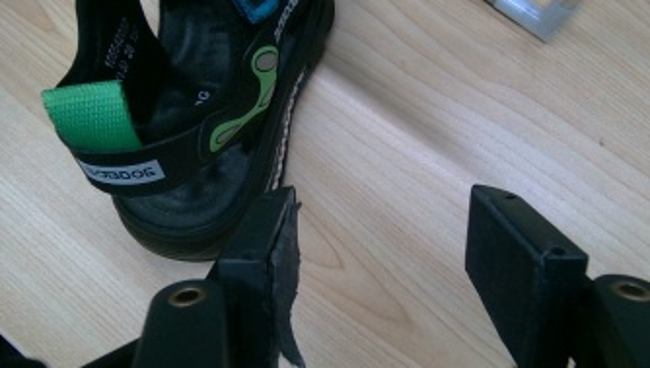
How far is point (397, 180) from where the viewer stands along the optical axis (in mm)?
207

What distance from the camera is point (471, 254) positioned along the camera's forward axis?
0.102 m

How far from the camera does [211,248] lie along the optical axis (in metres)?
0.180

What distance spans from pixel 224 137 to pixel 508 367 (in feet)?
0.521

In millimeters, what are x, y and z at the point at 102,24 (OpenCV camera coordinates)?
(-81, -58, 158)

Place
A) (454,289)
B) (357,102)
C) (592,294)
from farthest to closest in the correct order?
(357,102), (454,289), (592,294)

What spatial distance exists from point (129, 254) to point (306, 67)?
4.83 inches

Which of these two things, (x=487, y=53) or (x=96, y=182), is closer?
(x=96, y=182)

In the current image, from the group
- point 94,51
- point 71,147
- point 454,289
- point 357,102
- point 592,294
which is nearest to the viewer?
point 592,294

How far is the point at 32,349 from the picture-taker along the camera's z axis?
0.645 ft

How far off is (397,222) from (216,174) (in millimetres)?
86

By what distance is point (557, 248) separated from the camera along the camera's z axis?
0.070 meters

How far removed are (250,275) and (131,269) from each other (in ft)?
0.502

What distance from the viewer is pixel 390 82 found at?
21.8 centimetres

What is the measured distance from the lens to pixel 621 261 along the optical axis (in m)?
0.194

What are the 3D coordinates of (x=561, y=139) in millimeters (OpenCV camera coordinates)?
(121, -23, 208)

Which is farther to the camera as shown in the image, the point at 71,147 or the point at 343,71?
the point at 343,71

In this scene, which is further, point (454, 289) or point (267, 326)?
point (454, 289)

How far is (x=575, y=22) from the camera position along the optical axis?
0.222 meters

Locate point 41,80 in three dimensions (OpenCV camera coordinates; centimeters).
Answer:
(-14.5, -5.3, 22.6)

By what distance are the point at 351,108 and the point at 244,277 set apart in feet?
0.511

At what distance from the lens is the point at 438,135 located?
211 mm

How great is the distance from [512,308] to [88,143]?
4.63 inches
